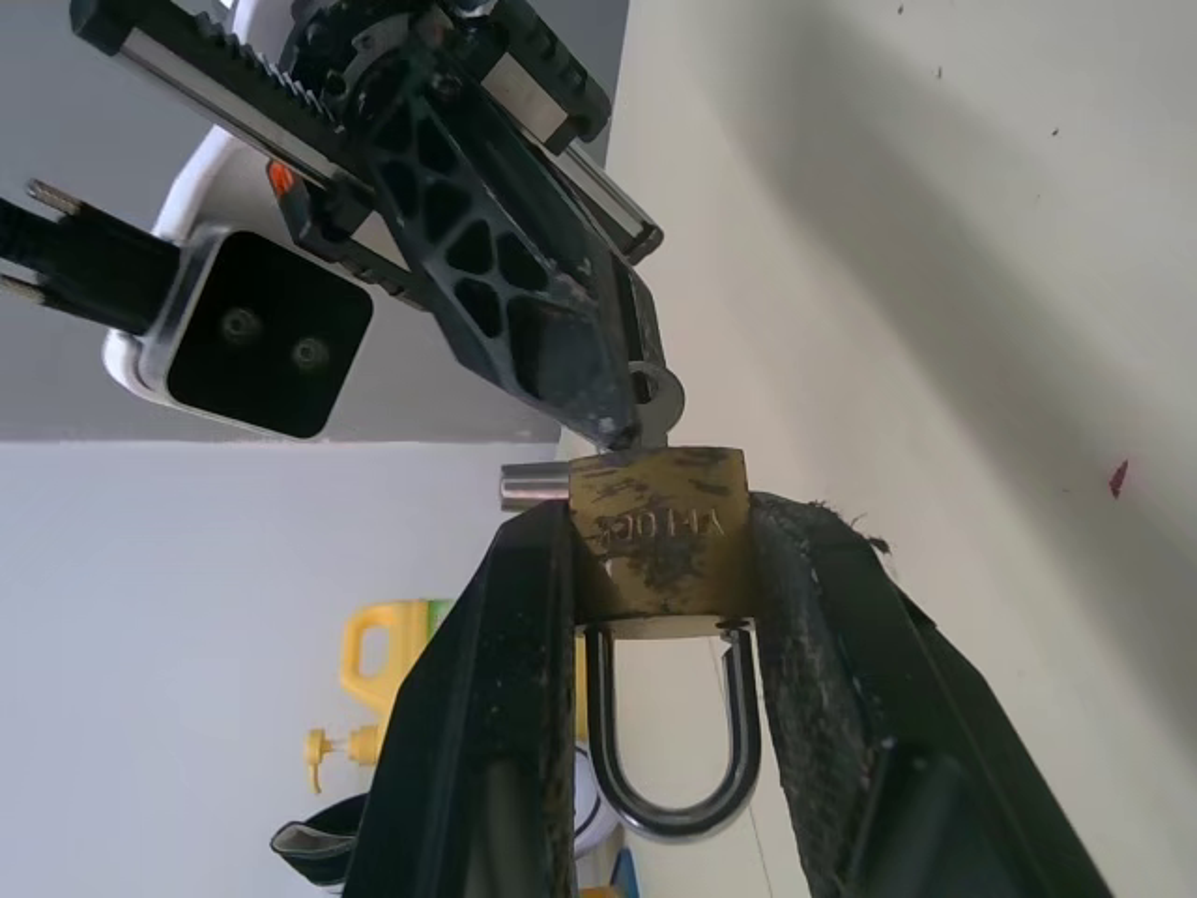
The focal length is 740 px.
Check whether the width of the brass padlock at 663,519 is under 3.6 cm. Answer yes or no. Yes.
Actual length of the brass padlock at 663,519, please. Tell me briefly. It measures roughly 4.9 cm.
